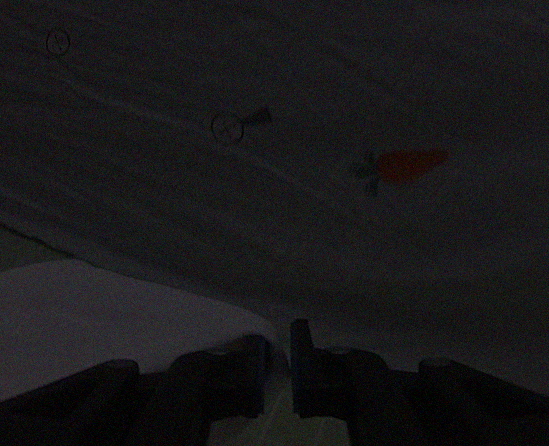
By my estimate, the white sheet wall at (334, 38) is 0.306 meters from the camera.
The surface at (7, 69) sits 0.377 meters from the camera.
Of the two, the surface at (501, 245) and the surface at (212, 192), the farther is the surface at (212, 192).
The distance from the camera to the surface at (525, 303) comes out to 0.335 meters.
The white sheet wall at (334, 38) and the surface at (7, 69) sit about 0.316 meters from each other.
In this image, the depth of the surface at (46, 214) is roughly 0.422 meters.
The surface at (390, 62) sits 0.301 meters from the camera.
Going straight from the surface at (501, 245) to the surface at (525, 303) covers 0.061 meters.
